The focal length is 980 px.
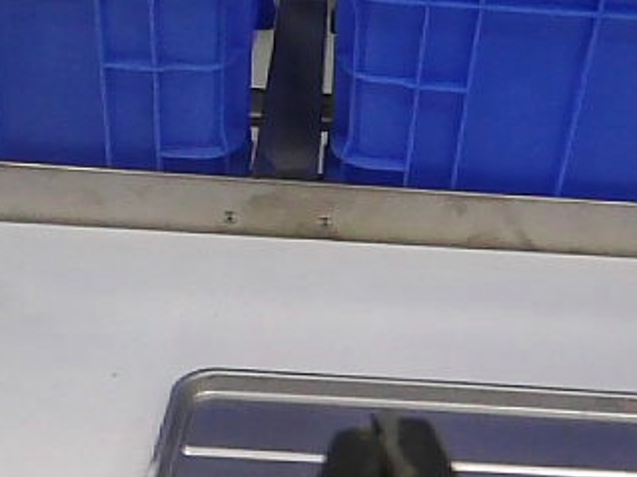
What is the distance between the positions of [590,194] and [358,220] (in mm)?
143

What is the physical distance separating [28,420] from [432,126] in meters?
0.278

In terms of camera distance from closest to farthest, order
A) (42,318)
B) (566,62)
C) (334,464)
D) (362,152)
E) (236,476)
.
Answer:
(334,464), (236,476), (42,318), (566,62), (362,152)

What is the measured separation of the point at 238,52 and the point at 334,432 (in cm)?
24.6

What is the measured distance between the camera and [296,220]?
59.7 centimetres

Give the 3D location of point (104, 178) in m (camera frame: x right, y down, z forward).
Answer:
(-0.125, -0.035, 0.585)

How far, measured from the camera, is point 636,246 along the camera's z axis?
1.973ft

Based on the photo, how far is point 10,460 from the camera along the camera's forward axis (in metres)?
0.406

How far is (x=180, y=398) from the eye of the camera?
43.7 cm

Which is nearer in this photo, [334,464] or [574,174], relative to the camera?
[334,464]

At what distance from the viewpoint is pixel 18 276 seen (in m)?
0.538

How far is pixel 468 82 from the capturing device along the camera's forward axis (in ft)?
1.815

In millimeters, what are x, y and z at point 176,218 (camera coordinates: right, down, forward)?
(-85, -12, 597)

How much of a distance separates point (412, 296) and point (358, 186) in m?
0.082

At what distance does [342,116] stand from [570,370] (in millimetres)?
206

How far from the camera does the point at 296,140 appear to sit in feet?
2.054

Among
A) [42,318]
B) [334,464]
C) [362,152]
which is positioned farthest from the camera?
[362,152]

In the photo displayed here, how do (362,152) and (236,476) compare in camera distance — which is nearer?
(236,476)

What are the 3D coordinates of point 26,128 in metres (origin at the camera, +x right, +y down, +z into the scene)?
(-0.168, -0.064, 0.580)

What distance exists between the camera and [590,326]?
52.4 centimetres

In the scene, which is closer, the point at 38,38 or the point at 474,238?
the point at 38,38

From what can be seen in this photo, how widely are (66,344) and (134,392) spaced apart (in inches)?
2.07

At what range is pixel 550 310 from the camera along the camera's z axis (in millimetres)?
537
